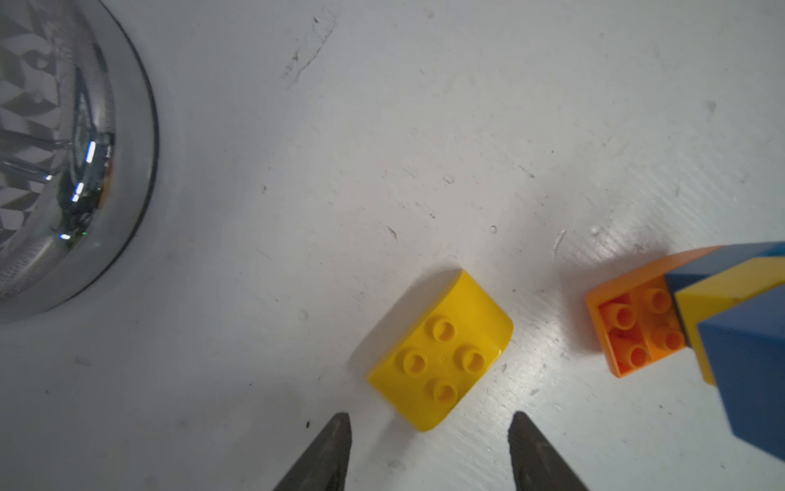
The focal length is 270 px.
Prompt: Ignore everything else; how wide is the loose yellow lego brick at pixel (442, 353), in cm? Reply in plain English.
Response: Edge to edge, the loose yellow lego brick at pixel (442, 353) spans 3.2 cm.

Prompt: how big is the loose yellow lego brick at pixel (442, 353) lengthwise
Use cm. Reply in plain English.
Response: Along its longest axis, the loose yellow lego brick at pixel (442, 353) measures 5.6 cm.

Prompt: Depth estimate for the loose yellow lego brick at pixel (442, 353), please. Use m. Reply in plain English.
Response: The loose yellow lego brick at pixel (442, 353) appears at a camera distance of 0.106 m.

